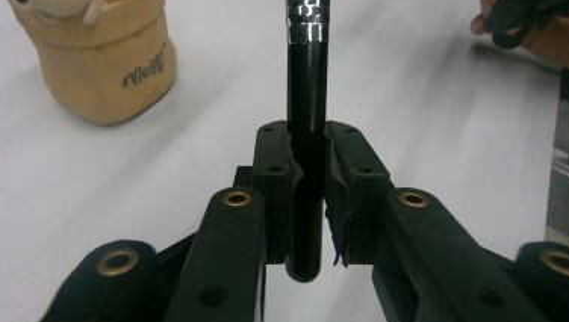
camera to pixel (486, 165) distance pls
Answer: 9 in
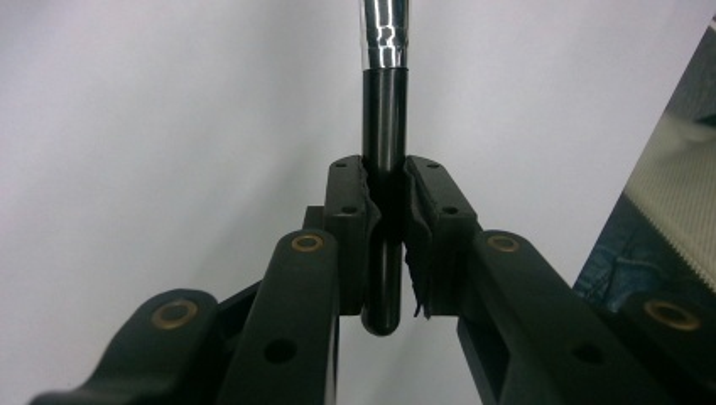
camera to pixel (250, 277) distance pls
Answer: 6 in
